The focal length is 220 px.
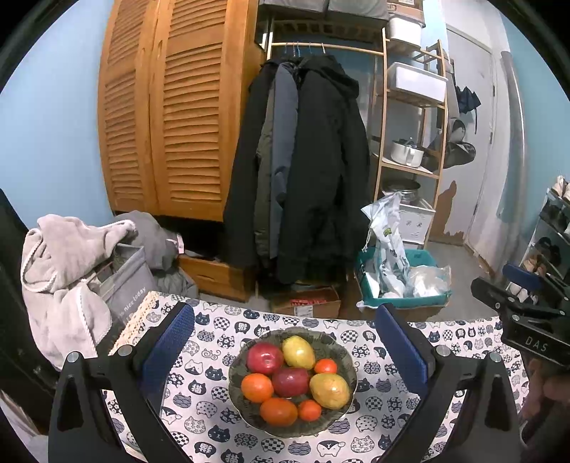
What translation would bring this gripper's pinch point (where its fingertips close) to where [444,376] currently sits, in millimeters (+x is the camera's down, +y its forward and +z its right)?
(13, -82, 56)

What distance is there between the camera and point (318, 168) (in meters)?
0.587

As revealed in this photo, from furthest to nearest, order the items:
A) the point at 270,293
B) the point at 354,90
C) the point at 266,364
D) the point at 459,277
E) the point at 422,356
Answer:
the point at 459,277 > the point at 270,293 > the point at 354,90 > the point at 266,364 > the point at 422,356

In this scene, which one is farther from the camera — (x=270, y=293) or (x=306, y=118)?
(x=270, y=293)

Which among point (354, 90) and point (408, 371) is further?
point (354, 90)

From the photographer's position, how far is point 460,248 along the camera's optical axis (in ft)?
5.163

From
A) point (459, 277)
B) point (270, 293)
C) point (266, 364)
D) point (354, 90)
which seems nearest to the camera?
point (266, 364)

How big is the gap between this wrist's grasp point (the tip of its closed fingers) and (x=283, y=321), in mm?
406

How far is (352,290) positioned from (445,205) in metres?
1.427

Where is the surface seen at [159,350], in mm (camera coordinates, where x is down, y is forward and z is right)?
(46, 72, -52)

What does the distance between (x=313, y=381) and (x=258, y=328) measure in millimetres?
199

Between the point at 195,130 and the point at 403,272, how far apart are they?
875 millimetres

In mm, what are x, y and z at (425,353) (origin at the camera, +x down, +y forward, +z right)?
(44, 63, 55)

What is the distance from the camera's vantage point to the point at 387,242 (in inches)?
24.61

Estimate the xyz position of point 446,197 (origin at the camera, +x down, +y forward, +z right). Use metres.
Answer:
(-0.359, 1.449, 1.383)

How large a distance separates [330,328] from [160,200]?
2.660ft

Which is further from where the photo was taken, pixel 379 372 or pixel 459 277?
pixel 459 277

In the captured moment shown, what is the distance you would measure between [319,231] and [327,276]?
31.4cm

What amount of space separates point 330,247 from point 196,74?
2.561 ft

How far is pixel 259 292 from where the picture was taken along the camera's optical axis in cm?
105.4

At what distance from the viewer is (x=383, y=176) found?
101.7 cm

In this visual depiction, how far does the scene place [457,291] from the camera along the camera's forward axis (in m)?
1.111

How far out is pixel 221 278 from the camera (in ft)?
3.128

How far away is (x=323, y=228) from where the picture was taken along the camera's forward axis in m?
0.759

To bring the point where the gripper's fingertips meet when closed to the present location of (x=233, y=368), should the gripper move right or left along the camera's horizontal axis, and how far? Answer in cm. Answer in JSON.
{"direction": "left", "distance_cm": 9.8}

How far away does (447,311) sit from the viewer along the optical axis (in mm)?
974

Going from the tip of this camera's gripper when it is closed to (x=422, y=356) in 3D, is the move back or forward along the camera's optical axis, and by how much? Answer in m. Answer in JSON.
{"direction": "back", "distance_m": 0.069}
